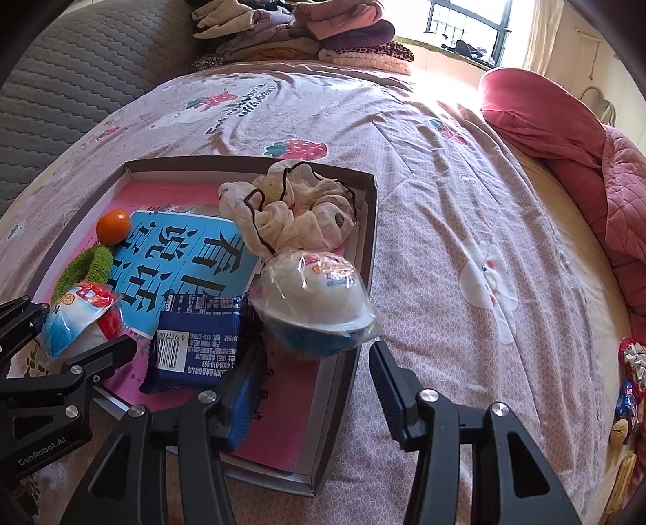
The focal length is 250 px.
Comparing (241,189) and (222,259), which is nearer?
(241,189)

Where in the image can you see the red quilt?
[587,161]

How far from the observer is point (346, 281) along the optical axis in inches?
3.71

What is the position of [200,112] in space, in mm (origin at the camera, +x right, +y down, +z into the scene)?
(-219, -279, 356)

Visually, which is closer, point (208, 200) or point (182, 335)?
point (182, 335)

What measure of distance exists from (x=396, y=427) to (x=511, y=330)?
0.150m

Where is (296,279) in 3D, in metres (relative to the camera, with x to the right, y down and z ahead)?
(-0.010, 0.006, 0.095)

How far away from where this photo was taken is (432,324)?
0.509ft

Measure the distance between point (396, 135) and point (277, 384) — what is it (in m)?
0.344

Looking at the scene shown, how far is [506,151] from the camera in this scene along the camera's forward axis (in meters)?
0.322

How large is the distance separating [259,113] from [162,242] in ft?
0.916

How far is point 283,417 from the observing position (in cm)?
11.1

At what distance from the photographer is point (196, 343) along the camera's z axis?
0.361 ft

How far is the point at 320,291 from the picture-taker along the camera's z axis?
9.1 centimetres

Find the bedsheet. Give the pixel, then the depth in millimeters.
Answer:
(465, 210), 231 millimeters

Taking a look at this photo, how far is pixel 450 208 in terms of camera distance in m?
0.228

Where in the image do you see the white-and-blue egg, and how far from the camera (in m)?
(316, 302), 0.090 m

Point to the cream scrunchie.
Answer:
(293, 214)

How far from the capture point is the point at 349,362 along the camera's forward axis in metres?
0.114

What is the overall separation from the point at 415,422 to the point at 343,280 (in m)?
0.058

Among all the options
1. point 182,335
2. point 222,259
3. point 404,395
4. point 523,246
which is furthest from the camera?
point 523,246
